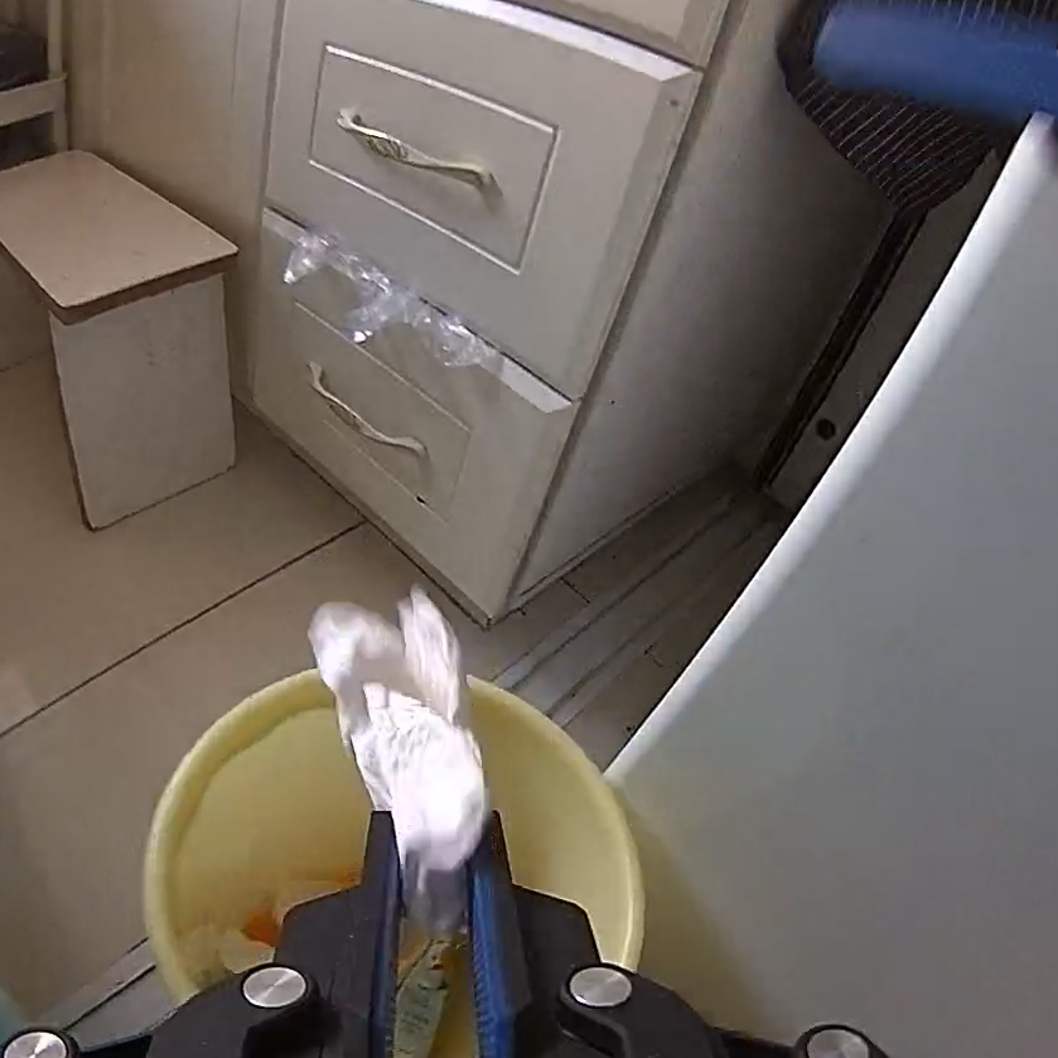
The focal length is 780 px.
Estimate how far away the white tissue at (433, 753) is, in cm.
11.2
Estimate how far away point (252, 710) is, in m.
0.346
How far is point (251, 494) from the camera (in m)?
0.774
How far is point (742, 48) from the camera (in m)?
0.281
